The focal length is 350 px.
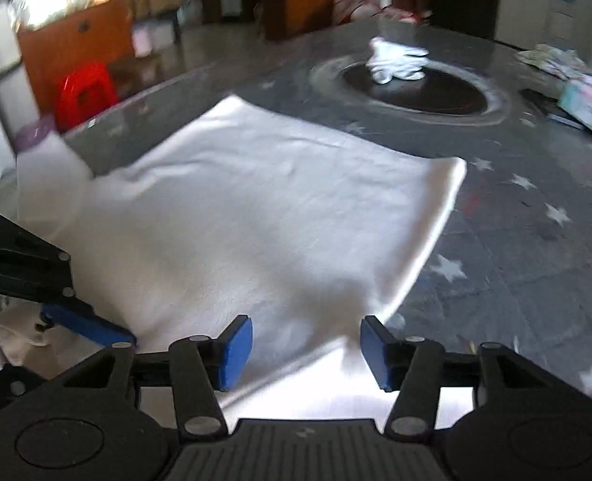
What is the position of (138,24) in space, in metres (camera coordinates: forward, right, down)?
(3.056, -1.767, -2.386)

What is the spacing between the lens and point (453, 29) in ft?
11.282

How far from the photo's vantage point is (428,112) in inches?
15.88

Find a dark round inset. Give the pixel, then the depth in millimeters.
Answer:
[414,88], 465 millimeters

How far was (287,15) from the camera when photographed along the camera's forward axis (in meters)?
2.911

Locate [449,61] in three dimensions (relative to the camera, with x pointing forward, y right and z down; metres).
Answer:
(0.586, 0.304, -0.358)

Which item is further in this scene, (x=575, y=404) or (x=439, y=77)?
(x=439, y=77)

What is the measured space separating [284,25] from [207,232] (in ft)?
11.404

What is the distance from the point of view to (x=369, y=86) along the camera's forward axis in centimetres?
46.7

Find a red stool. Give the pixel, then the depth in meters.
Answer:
[85,92], 1.487 meters

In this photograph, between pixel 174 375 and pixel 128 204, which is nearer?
pixel 174 375

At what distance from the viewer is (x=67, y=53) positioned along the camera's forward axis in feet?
4.899

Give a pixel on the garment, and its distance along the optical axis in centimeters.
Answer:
[258,204], 27.0 centimeters

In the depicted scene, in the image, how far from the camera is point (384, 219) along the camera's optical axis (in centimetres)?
25.2

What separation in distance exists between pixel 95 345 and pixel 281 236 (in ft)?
0.476

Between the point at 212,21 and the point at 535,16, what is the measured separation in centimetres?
412.2

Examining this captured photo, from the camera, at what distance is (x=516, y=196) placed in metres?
0.276

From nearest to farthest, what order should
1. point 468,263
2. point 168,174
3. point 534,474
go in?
point 534,474, point 468,263, point 168,174

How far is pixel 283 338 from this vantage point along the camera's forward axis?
0.186 m

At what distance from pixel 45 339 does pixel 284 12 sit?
3.551 meters
